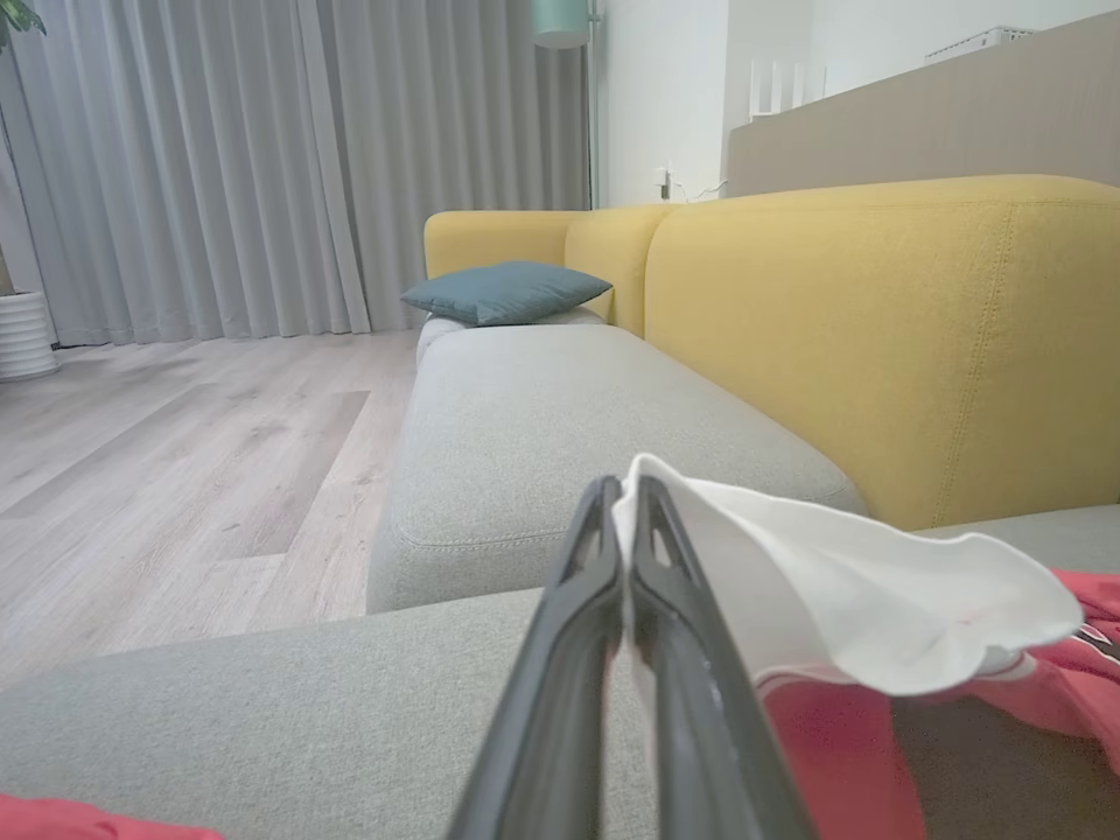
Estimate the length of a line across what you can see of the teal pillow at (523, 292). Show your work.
Physical span ≈ 65.0 cm
Endpoints: (401, 298), (610, 289)
Apparent span = √((610 − 401)² + (298 − 289)²) = 209 px
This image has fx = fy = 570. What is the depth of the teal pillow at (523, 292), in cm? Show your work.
Depth = focal length × physical span / apparent span = 570 × 65.0 / 209 = 177.3 cm
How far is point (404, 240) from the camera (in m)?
3.33
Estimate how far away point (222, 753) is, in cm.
27.8
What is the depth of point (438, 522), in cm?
57.2
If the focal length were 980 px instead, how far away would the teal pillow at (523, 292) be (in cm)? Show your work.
Depth = focal length × physical span / apparent span = 980 × 65.0 / 209 = 304.8 cm
